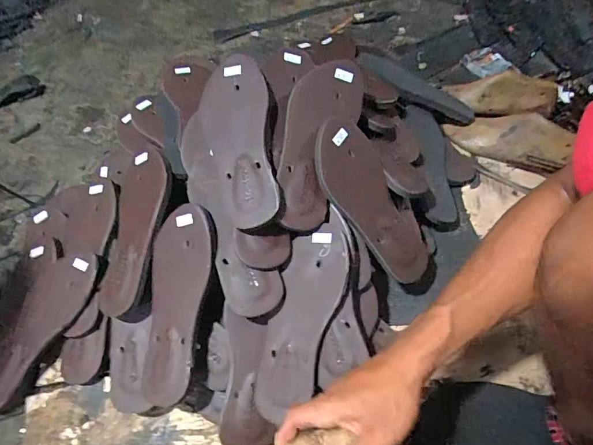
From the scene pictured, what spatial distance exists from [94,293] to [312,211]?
33.0cm

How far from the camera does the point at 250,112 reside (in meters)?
0.538

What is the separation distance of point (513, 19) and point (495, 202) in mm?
733

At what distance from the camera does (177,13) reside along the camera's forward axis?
102.9 centimetres

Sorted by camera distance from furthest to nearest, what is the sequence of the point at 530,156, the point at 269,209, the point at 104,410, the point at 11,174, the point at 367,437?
the point at 11,174, the point at 530,156, the point at 104,410, the point at 269,209, the point at 367,437

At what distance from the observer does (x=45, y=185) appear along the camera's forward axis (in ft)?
2.595

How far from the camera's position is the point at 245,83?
54.7 centimetres

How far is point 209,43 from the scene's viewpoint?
981 mm

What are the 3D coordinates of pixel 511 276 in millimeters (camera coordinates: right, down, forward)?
(195, 49, 375)

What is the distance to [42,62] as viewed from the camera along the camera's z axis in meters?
0.988

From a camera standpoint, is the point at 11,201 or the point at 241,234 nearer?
the point at 241,234

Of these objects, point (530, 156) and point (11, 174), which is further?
point (11, 174)

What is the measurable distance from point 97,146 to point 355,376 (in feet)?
2.315

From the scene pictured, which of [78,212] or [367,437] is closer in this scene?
[367,437]

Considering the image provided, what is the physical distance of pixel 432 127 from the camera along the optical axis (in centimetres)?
75.3

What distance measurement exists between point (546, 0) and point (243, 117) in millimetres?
1074

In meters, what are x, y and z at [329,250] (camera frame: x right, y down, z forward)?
(0.041, 0.035, 0.517)

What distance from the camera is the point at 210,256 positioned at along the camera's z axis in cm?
51.8

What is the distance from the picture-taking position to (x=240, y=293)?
51.1cm

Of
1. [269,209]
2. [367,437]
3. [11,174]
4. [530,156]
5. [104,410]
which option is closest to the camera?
[367,437]

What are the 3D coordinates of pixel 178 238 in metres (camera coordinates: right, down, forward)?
(-0.151, 0.020, 0.527)

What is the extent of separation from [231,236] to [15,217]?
0.498 m

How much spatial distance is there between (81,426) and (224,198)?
1.194 ft
